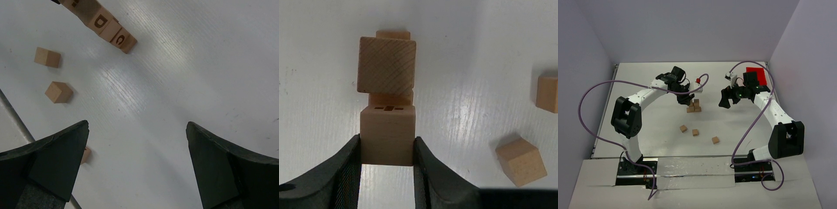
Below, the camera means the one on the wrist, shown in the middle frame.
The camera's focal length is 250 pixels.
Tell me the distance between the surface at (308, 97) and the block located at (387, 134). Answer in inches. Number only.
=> 5.3
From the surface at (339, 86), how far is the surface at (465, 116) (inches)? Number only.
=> 5.0
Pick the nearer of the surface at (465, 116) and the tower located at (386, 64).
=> tower located at (386, 64)
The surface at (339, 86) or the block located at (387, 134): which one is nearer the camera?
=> block located at (387, 134)
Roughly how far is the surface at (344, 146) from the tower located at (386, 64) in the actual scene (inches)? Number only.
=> 1.9
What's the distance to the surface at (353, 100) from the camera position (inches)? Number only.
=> 9.4
